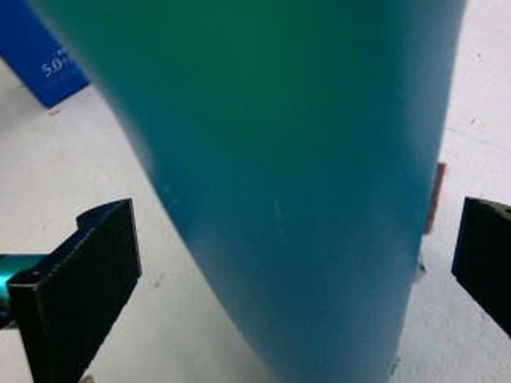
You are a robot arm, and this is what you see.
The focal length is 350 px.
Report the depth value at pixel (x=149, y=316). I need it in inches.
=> Roughly 6.7 in from the viewpoint.
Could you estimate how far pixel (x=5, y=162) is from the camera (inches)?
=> It's roughly 11.3 in from the lens.
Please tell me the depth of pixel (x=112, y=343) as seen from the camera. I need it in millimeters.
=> It's about 166 mm away.
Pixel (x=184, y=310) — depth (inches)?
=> Somewhere near 6.7 in.
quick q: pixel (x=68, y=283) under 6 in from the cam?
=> yes
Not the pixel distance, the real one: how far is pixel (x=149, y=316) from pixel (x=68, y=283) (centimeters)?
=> About 11.4 cm, straight-line.
